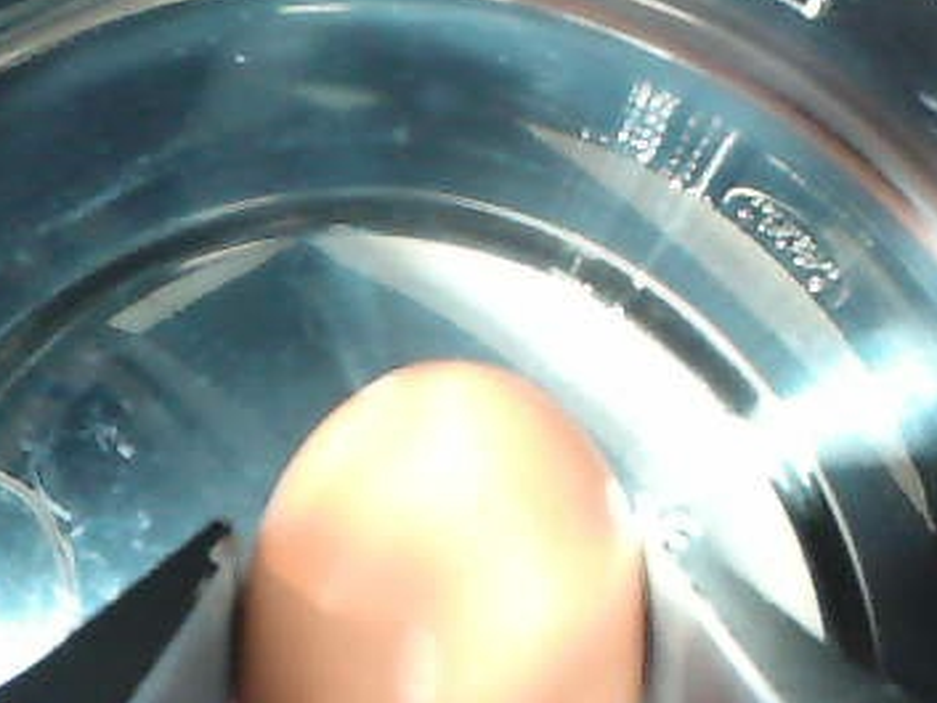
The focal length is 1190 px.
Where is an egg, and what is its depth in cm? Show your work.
Pixel: (444, 600)
Opposite edges: (240, 644), (643, 644)
Apparent size = 643 - 240 = 403 px
Actual size: about 4.2 cm
Distance = focal length * actual size / apparent size = 1190 * 4.2 / 403 = 12.4 cm
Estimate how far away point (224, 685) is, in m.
0.125
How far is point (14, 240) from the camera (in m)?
0.149
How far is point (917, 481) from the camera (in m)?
0.144
